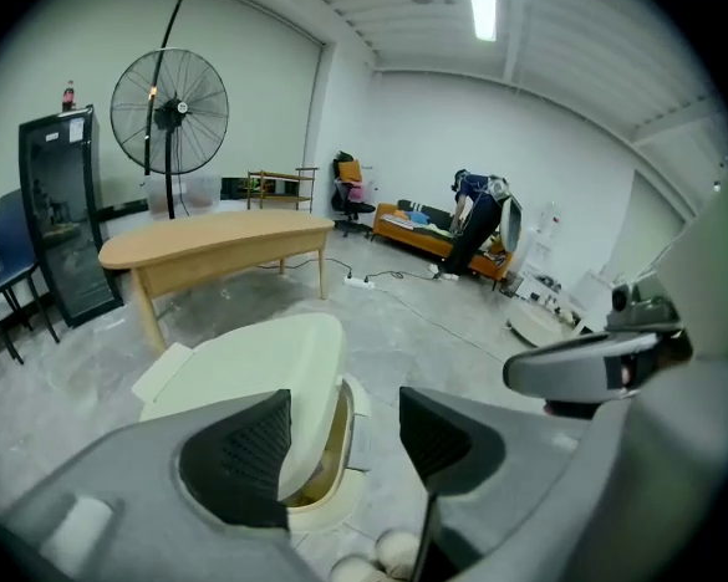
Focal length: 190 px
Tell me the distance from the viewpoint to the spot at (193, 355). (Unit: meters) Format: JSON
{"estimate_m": 0.2}
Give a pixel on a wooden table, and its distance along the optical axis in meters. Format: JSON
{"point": [217, 245], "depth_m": 0.4}
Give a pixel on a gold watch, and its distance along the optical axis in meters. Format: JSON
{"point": null, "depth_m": null}
